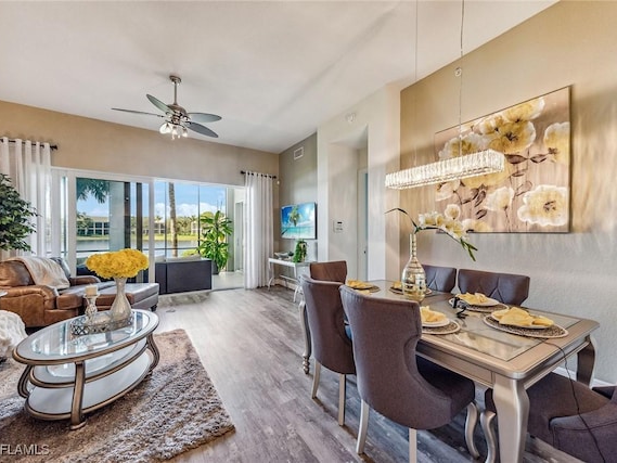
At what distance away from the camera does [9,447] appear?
1615mm

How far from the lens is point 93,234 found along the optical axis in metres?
4.73

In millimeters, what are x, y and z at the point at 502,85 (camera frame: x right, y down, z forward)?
(1869, -1402, 2456)

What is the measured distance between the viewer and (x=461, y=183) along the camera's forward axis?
8.99ft

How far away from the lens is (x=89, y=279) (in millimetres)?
3971

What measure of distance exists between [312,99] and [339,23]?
1.41m

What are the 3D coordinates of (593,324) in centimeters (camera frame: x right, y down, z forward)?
(159, 52, 139)

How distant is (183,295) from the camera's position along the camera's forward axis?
5371 millimetres

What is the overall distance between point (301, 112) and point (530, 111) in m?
2.94

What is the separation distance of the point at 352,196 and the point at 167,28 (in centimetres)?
326

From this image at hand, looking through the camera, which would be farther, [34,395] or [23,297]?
[23,297]

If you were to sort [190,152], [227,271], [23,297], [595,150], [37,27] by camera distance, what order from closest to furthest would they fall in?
[595,150] → [37,27] → [23,297] → [190,152] → [227,271]

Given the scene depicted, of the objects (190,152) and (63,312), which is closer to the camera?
(63,312)

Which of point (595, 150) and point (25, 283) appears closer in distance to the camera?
point (595, 150)

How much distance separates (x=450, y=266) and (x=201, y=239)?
240 inches

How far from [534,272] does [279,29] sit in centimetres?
317

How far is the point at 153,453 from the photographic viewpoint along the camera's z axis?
152 centimetres

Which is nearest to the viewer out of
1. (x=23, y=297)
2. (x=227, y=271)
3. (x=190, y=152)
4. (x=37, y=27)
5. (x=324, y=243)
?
(x=37, y=27)

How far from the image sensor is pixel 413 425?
122 centimetres

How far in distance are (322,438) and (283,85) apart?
3615mm

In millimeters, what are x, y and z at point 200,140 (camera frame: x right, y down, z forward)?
(-2158, -1832, 5495)

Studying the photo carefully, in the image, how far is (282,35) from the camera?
8.28 feet

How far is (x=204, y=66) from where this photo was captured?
306cm
